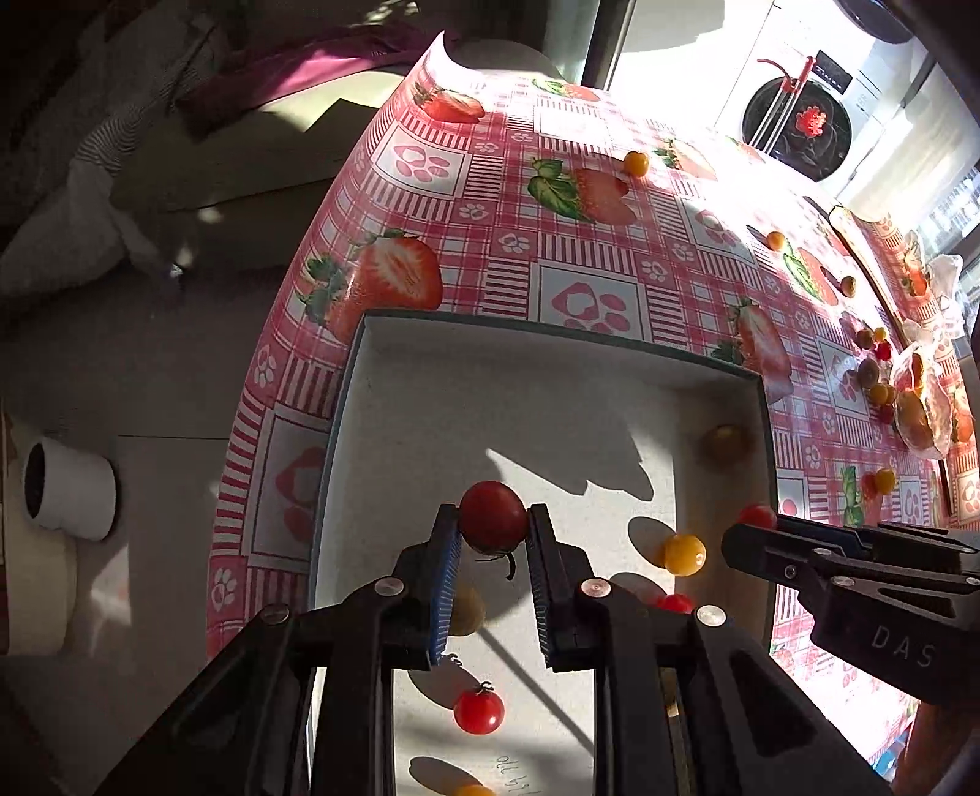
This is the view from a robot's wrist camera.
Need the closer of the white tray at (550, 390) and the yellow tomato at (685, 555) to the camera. the yellow tomato
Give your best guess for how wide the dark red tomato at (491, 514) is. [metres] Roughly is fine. 0.02 metres
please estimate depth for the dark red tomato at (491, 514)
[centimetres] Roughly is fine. 11 centimetres
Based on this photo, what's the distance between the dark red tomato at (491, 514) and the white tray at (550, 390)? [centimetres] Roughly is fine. 10 centimetres
